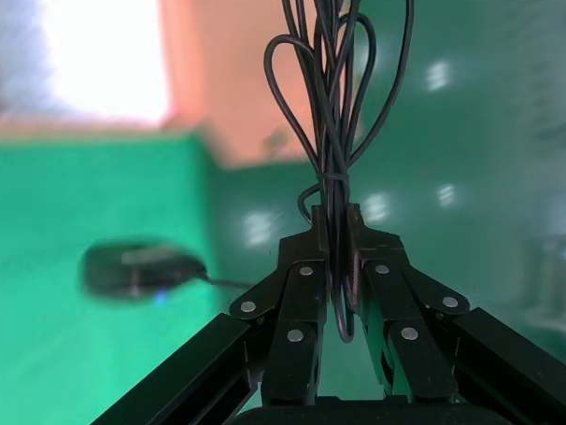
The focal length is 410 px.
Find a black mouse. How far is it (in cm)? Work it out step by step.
Pixel: (136, 270)
Opposite edges: (162, 240), (165, 292)
Size in the image = √((165 - 162)² + (292 - 240)²) = 52 px
Physical size ≈ 5.3 cm
Distance = focal length × physical size / size in the image = 410 × 5.3 / 52 = 41.8 cm
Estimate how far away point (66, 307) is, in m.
0.36
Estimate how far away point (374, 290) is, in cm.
10.3
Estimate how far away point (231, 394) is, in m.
0.09
